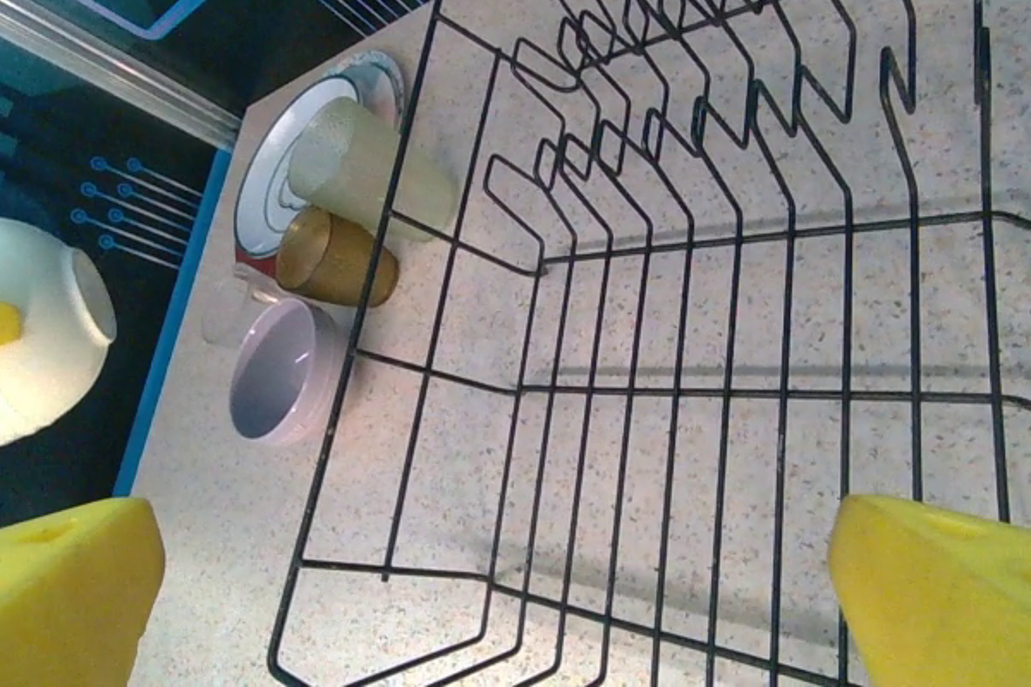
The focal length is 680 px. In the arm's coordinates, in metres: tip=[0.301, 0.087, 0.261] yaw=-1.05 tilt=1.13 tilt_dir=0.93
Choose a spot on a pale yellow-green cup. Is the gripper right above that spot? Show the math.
Pale yellow-green cup: pixel (370, 169)
Where the gripper would land: (907, 612)
Error right in the picture ≈ -0.236 m
Error up in the picture ≈ 0.285 m
Picture right, in the arm's axes = (cos(yaw), sin(yaw)) = (cos(-1.05), sin(-1.05)) = (0.498, -0.867)
Picture up, in the arm's axes = (-sin(yaw), cos(yaw)) = (0.867, 0.498)
Move = error right · picture right + error up · picture up = -0.236 · (0.498, -0.867) + 0.285 · (0.867, 0.498) = (0.130, 0.347) m
New position = tip + move = (0.301, 0.087) + (0.130, 0.347) = (0.431, 0.434) m
Distance to move = √(0.130² + 0.347²) = 0.371 m
Lined up (within 0.02 m)? 0.371 ≥ 0.02, so no
